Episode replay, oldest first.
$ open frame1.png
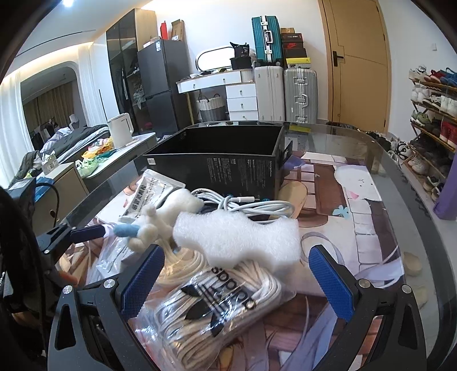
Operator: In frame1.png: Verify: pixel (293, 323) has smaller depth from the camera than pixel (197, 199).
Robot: yes
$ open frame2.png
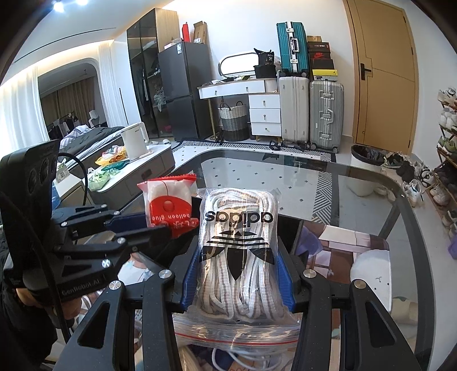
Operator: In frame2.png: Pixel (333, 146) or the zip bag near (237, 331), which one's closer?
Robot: zip bag near (237, 331)
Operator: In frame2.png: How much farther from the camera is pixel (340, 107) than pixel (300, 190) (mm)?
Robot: 877
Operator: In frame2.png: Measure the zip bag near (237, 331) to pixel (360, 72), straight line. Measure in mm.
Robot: 2380
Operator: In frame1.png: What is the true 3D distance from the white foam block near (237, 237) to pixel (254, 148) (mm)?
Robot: 195
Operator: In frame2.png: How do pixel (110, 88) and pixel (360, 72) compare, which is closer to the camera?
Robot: pixel (360, 72)
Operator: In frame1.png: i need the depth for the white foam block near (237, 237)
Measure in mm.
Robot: 117
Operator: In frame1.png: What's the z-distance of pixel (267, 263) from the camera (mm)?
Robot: 113
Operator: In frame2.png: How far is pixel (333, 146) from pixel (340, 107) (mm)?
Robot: 427
